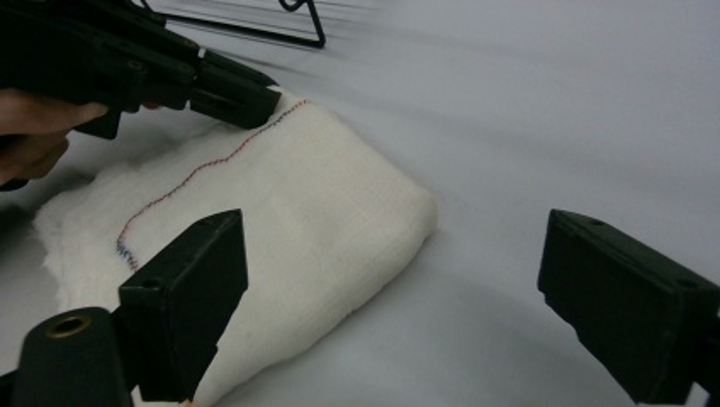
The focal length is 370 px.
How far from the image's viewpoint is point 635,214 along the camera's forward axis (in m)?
0.137

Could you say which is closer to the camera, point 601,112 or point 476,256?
point 476,256

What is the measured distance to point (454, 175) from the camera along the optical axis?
16.3 centimetres

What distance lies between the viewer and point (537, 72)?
0.624 feet

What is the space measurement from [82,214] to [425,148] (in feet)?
0.578

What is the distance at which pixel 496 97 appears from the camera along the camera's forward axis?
185 mm

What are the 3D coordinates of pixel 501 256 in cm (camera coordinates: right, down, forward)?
(5.3, 2.0, 13.8)

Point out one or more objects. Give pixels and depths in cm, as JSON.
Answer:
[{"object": "cloth", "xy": [298, 195], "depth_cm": 15.3}]

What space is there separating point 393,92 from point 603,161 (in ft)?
0.349

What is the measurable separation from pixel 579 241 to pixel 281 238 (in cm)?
10.1

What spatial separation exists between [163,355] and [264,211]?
0.093 metres

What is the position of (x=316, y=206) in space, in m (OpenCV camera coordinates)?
(-0.017, 0.001, 0.147)

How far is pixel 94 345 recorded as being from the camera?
5.3 centimetres

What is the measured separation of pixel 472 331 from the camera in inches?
4.91

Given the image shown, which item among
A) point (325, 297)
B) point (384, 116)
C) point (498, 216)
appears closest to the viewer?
point (325, 297)

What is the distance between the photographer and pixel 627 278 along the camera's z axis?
6.8cm

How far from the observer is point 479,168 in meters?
0.162

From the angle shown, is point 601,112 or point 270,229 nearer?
point 270,229
